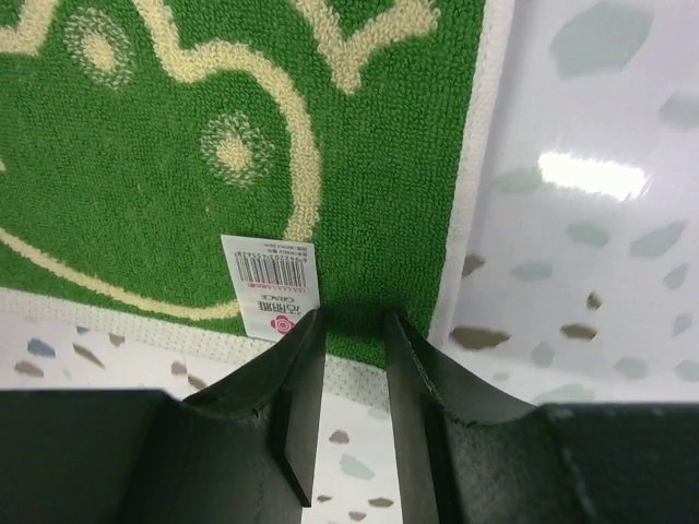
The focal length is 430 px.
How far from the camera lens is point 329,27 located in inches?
4.02

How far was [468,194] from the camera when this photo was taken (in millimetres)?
117

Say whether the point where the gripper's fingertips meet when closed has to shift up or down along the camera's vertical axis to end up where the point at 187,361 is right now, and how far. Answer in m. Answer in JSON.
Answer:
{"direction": "down", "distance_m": 0.025}

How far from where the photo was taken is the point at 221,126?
121 millimetres

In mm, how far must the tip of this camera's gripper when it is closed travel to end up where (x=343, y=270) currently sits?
21

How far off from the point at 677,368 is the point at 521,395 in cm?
4.9

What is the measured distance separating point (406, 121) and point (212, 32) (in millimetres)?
54

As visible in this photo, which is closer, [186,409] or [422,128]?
[186,409]

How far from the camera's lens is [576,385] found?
149 mm

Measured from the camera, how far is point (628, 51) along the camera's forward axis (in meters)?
0.10

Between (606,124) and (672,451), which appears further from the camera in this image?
(606,124)

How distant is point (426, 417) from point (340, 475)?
17.2 centimetres

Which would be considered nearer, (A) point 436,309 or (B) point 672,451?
(B) point 672,451

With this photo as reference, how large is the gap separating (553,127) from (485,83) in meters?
0.02

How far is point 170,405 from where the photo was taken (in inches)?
1.43

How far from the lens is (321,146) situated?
0.12 m

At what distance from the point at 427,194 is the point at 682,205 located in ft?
0.21

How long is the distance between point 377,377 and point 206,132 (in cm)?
10.6

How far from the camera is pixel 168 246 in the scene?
150mm

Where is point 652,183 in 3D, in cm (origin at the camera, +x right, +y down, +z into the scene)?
(7.5, -2.2, 10.8)

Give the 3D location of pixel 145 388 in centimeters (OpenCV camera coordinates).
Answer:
(-10.7, 6.0, 21.5)

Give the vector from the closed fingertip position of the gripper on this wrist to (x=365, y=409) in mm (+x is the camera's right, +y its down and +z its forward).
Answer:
(4, 42, 33)

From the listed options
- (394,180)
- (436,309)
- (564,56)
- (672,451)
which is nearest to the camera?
(672,451)

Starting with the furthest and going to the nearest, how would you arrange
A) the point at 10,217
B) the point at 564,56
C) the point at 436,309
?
the point at 10,217, the point at 436,309, the point at 564,56

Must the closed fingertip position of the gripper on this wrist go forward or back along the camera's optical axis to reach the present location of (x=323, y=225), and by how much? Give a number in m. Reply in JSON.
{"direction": "back", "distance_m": 0.018}

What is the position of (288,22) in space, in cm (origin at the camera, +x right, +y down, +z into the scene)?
(-1.7, -6.0, 10.3)

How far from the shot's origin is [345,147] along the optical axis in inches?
4.60
